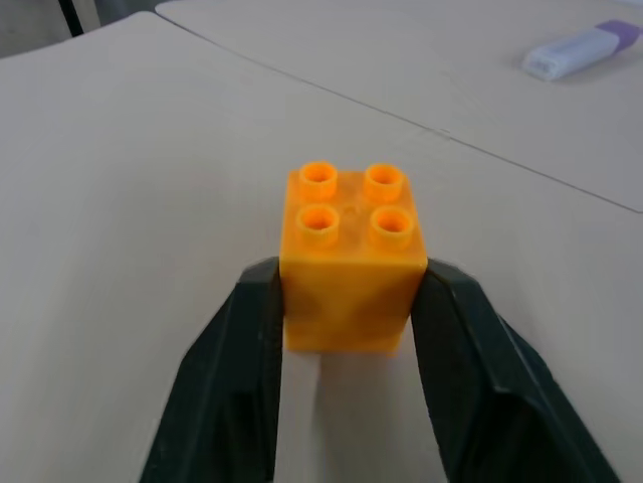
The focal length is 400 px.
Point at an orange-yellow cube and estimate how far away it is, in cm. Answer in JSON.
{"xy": [352, 254], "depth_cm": 8.2}
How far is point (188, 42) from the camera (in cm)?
26.6
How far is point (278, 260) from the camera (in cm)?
8.9
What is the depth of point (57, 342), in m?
0.107
